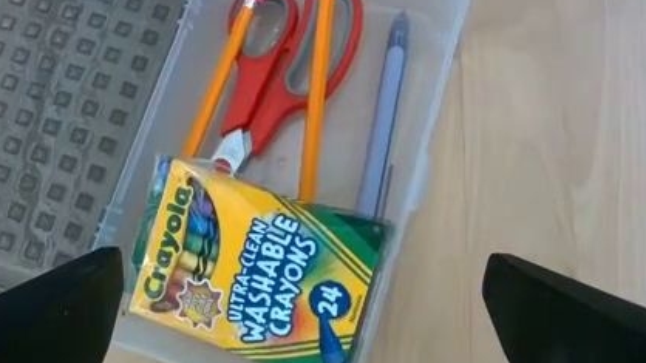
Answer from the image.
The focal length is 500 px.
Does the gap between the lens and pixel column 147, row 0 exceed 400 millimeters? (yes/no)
No
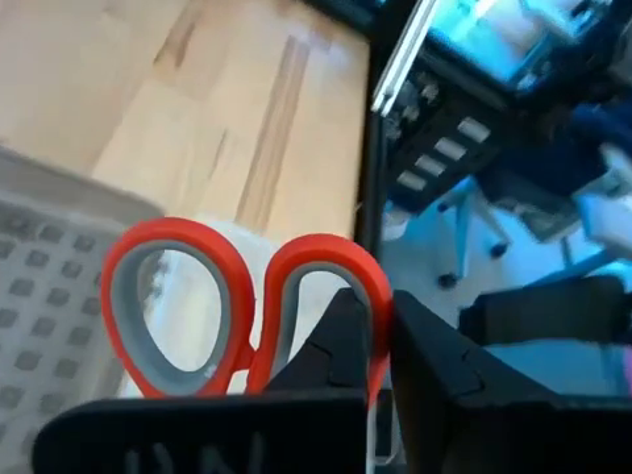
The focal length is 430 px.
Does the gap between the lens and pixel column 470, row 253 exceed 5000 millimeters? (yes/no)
No
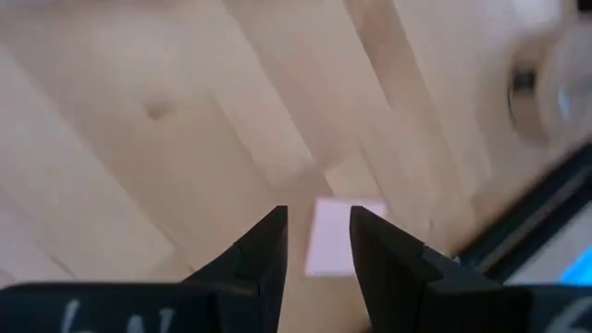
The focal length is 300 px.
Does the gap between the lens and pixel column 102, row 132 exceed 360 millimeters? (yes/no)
No
